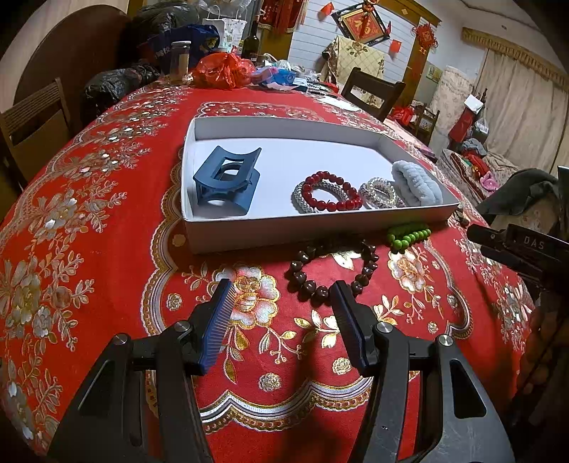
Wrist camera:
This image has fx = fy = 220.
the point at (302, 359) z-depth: 11.5cm
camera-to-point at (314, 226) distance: 16.4cm
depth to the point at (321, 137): 33.8cm
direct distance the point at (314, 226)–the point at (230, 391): 12.6cm
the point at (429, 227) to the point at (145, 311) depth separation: 12.1cm
